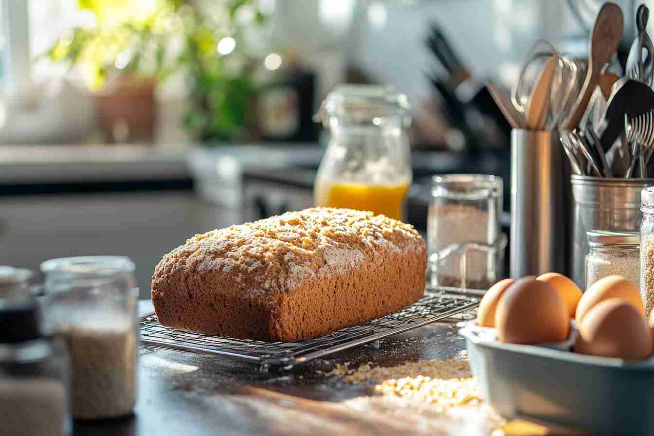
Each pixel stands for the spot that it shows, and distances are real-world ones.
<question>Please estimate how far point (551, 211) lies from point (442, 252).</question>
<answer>approx 0.141 m</answer>
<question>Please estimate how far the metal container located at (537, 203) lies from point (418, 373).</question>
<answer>approx 0.249 m</answer>
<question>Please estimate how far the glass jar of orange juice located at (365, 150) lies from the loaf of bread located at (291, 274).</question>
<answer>approx 0.414 m</answer>
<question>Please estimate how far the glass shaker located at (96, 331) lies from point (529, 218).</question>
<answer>approx 0.463 m</answer>
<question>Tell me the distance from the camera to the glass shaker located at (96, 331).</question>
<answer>The depth is 0.902 m.</answer>
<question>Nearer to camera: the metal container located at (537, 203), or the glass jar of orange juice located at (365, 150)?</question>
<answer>The nearer one is the metal container.</answer>
